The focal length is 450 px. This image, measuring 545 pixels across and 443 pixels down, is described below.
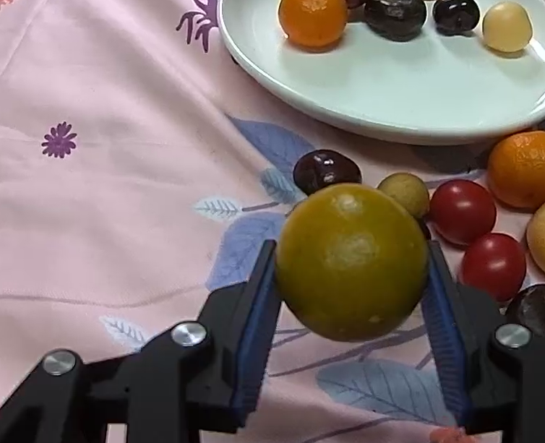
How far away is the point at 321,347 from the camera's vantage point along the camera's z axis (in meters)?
0.182

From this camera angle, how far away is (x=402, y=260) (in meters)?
0.098

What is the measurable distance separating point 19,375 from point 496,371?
0.634 ft

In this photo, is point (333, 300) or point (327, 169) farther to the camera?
point (327, 169)

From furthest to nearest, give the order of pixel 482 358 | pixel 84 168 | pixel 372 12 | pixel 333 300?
pixel 372 12, pixel 84 168, pixel 333 300, pixel 482 358

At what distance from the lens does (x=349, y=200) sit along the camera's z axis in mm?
102

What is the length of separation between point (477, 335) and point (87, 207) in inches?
8.03

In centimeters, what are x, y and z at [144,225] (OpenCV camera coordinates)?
(-6.5, 0.4, 22.0)

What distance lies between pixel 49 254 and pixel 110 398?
15.8 centimetres

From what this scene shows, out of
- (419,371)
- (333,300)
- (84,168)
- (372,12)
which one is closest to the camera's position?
(333,300)

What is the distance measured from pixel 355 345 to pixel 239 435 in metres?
0.062

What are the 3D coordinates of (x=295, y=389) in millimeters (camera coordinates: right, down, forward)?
(7, 68, 171)

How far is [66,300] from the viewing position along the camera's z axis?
0.624ft

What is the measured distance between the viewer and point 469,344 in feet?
0.255

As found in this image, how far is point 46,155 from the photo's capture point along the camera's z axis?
24.8cm

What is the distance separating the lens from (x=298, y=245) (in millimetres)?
102

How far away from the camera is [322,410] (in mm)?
160

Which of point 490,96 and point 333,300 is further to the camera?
point 490,96

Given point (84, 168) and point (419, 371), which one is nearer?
point (419, 371)

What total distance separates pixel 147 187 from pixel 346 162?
0.348 feet

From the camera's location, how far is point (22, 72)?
0.291m

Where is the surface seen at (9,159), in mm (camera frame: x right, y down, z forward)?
(-169, -30, 246)

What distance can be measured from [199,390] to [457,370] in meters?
0.047
